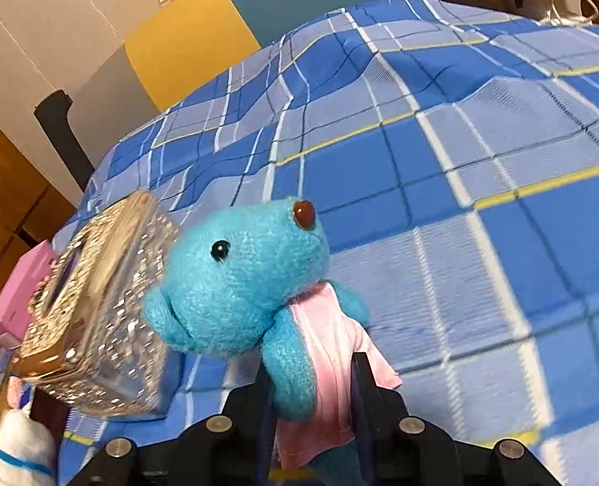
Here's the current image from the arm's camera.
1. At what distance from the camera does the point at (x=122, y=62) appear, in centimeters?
around 87.7 cm
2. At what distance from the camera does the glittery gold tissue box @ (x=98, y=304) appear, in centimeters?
around 18.5 cm
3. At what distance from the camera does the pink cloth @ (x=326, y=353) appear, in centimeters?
around 11.0 cm
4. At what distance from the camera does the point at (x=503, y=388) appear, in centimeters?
around 12.1 cm
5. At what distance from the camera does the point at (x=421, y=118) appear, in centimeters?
around 30.4 cm
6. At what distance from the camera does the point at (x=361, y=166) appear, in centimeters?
around 29.6 cm
